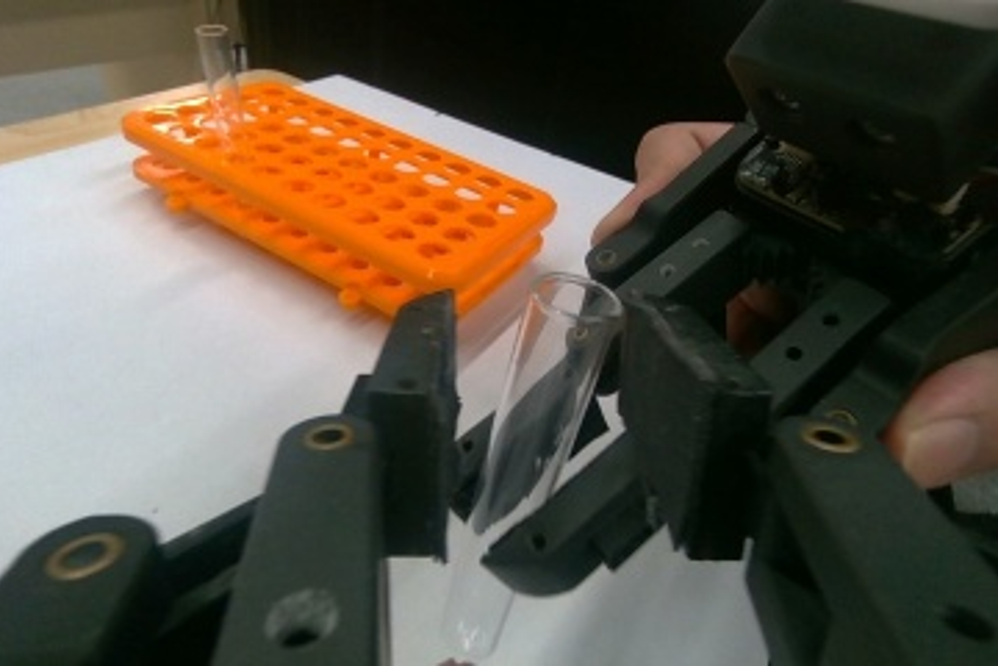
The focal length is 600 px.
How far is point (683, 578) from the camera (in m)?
0.232
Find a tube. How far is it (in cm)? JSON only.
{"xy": [572, 320], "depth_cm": 9.1}
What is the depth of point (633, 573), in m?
0.231
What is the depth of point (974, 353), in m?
0.117
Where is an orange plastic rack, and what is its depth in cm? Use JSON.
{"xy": [395, 217], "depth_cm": 31.2}
